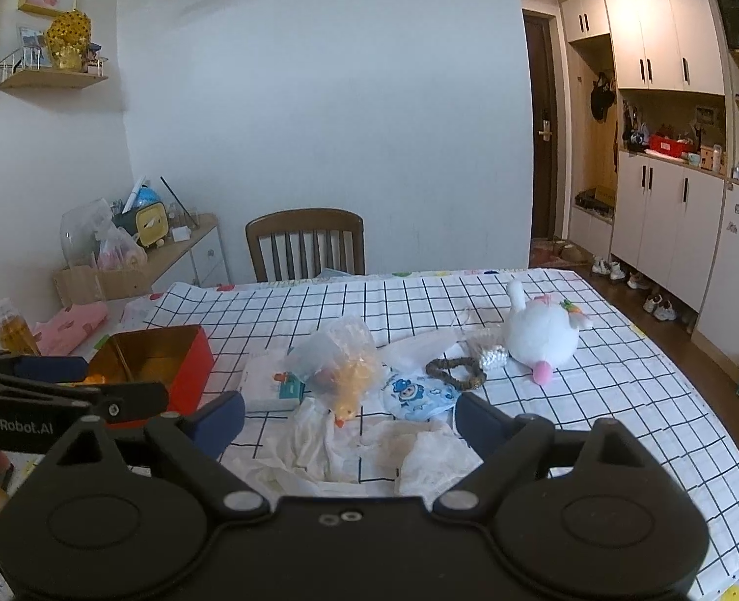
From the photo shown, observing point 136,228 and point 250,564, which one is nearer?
point 250,564

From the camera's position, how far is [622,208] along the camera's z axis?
2.148 metres

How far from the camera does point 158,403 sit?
0.527 ft

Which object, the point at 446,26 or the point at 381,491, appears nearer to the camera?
the point at 381,491

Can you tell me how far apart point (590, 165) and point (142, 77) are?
10.935ft

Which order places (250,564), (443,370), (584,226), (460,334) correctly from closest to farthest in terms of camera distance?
(250,564) → (443,370) → (460,334) → (584,226)

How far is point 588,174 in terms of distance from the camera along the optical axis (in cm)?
272.0

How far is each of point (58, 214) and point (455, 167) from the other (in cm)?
141.3

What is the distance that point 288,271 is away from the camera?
4.645ft

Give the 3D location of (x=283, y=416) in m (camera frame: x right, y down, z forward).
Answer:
(-0.103, 0.141, 0.419)

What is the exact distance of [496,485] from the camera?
0.200 feet

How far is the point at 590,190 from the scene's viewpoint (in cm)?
270.5

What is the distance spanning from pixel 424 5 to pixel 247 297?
1.242m

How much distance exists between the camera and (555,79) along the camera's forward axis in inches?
97.72

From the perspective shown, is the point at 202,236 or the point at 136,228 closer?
the point at 136,228

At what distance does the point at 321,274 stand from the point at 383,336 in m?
0.788

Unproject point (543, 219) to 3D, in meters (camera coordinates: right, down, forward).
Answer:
(1.602, -0.750, 3.043)

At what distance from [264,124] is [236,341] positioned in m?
0.976

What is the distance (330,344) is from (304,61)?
1165 mm

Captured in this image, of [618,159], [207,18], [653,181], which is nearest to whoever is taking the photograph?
[207,18]

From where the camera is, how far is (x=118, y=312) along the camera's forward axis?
0.714m

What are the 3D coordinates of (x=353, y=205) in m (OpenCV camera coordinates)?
(-0.059, -0.366, 1.382)

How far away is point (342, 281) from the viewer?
0.761m
